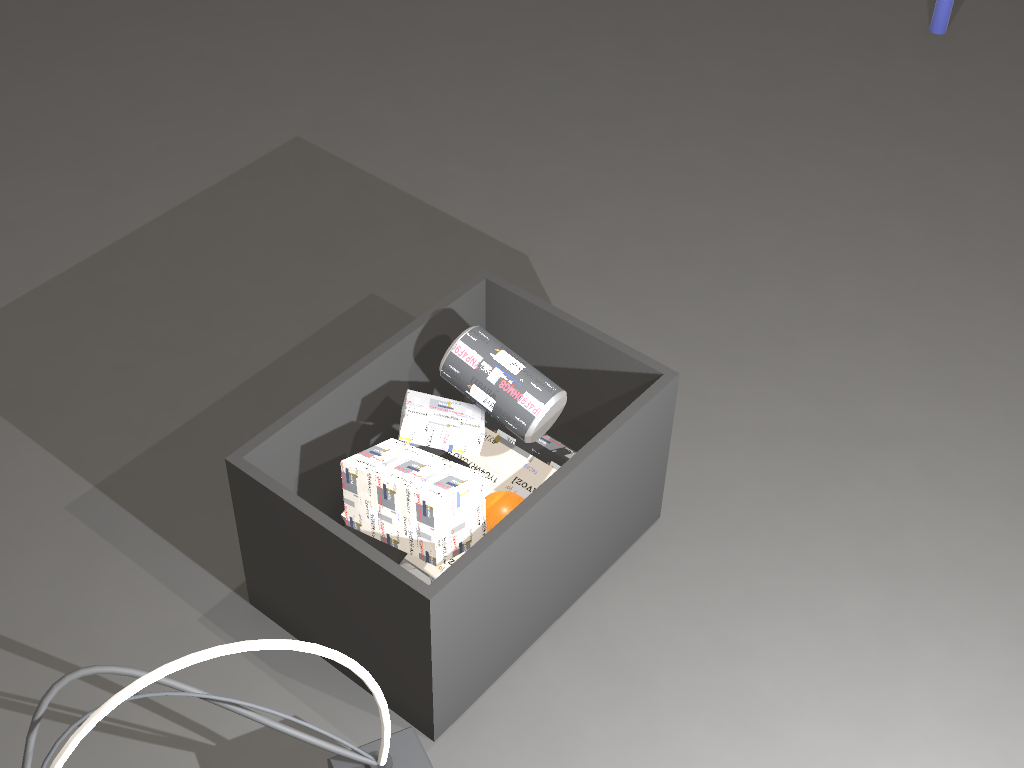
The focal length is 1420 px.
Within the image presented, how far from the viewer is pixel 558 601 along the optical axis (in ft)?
4.797

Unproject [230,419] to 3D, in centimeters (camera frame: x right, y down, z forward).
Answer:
(-33.6, 4.2, 169.0)

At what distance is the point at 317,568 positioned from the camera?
4.383 ft

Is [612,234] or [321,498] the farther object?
[612,234]

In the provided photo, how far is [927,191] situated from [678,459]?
2.243 ft

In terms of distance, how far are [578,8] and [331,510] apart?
4.098 feet

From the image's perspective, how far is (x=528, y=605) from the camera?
55.25 inches

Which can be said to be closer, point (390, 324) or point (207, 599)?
point (207, 599)

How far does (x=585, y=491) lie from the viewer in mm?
1386

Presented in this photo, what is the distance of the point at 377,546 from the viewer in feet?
4.600

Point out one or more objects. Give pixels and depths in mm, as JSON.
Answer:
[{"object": "box", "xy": [414, 500], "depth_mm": 1298}]

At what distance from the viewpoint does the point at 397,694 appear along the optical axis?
1.370 meters

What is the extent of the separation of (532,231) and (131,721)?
35.23 inches

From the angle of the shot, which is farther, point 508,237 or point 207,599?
point 508,237

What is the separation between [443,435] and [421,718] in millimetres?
274

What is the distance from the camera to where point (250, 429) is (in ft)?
5.507

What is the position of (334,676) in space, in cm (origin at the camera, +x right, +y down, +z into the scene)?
(-17.9, 29.4, 142.6)

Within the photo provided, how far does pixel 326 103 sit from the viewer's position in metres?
2.202
